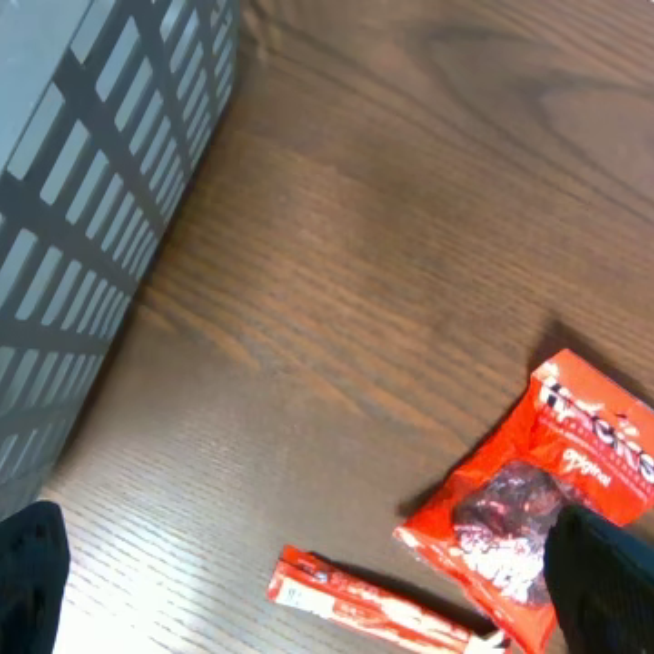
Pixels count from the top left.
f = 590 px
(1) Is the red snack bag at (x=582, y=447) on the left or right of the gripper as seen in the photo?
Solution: Right
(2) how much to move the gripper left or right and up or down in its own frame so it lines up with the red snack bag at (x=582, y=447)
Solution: Right 6.5 in and down 5.7 in
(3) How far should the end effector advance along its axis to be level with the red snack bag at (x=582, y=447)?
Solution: 8.3 in
